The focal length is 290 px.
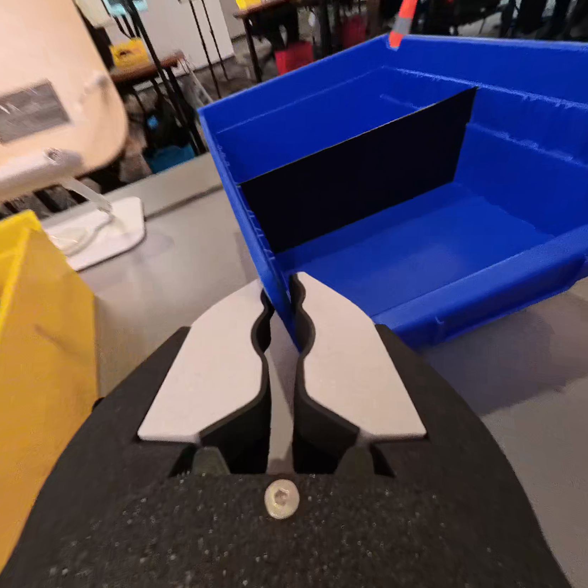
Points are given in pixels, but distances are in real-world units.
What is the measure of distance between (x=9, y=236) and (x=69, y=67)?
17.3 cm

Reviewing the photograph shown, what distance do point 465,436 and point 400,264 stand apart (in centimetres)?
17.5

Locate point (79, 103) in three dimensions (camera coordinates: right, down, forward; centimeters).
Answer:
(-21.4, -19.0, 28.4)

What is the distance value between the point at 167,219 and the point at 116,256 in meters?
0.089

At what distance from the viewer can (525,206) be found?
0.713ft

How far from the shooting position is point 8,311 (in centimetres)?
16.8

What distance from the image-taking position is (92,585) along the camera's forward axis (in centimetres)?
3.8

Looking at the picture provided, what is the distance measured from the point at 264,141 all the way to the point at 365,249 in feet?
0.591

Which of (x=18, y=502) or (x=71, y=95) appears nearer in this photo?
(x=18, y=502)

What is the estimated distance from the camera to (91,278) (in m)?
0.354

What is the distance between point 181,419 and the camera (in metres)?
0.064

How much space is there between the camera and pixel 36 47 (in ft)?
0.879

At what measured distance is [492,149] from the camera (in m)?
0.226

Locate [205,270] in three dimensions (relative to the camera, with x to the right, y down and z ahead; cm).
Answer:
(-10.1, -2.5, 31.9)

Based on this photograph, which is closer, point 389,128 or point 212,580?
point 212,580

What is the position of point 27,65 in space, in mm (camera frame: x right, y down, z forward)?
(-253, -215, 268)

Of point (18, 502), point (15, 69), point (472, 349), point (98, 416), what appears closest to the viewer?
point (98, 416)

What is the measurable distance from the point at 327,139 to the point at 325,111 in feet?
0.093

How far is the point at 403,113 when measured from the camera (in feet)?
1.004

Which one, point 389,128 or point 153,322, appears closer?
point 389,128

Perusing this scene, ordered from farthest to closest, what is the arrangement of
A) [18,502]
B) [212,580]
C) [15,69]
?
[15,69] > [18,502] > [212,580]

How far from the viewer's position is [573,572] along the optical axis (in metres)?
0.125

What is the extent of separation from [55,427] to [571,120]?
1.172 ft
